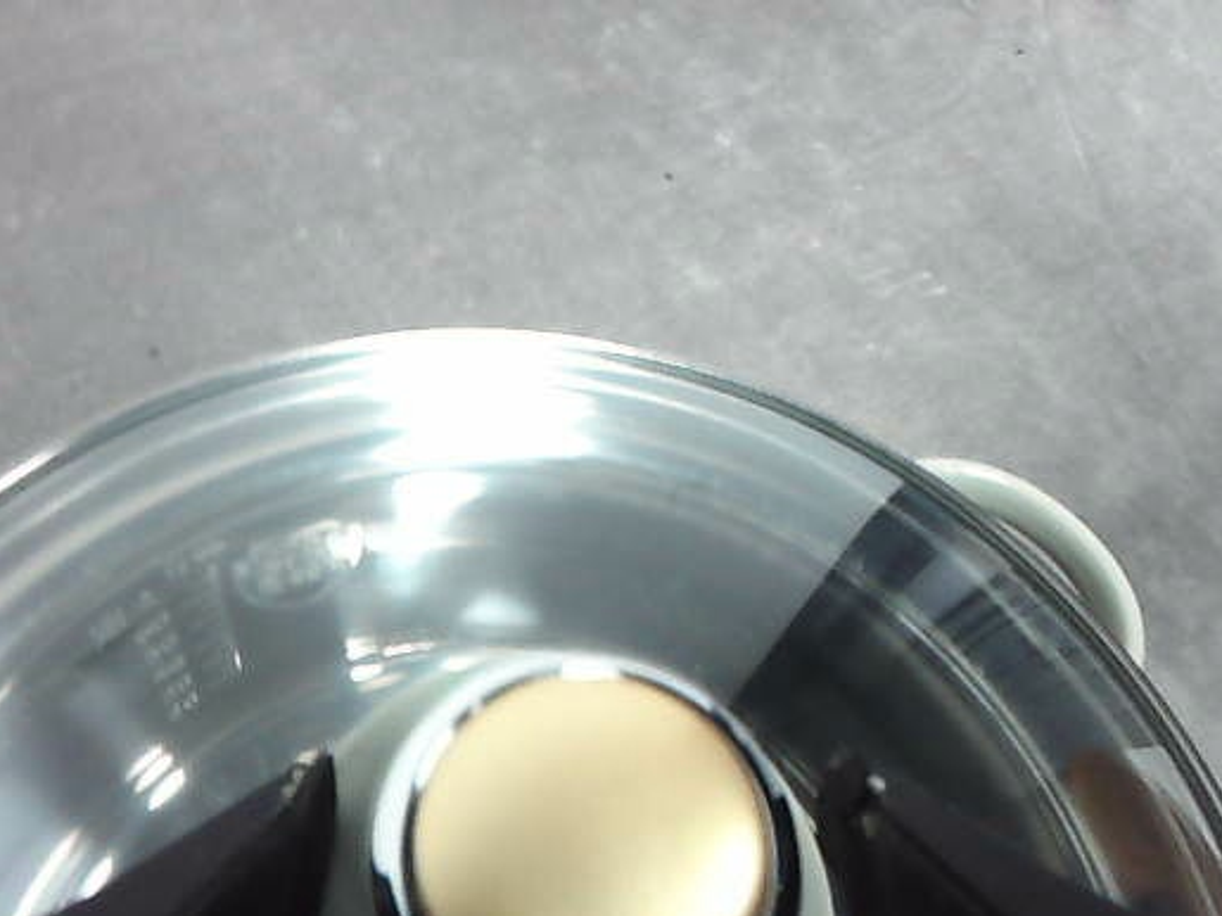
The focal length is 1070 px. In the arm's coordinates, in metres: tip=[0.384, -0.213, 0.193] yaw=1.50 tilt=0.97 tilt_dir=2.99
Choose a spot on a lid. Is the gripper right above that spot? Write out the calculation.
Lid: at (200, 592)
Going straight down, the gripper lands at: (579, 788)
Gap right in the image ≈ -0.066 m
Gap up in the image ≈ 0.060 m
Image right, in the arm's axes = (cos(yaw), sin(yaw)) = (cos(1.50), sin(1.50)) = (0.071, 0.997)
Image up, in the arm's axes = (-sin(yaw), cos(yaw)) = (-0.997, 0.071)
Move = gap right × image right + gap up × image up = -0.066 × (0.071, 0.997) + 0.060 × (-0.997, 0.071) = (-0.065, -0.062) m
New position = tip + move = (0.384, -0.213) + (-0.065, -0.062) = (0.319, -0.275) m
Length of the move = √((-0.065)² + (-0.062)²) = 0.090 m
Lined up (within 0.02 m)? 0.090 ≥ 0.02, so no
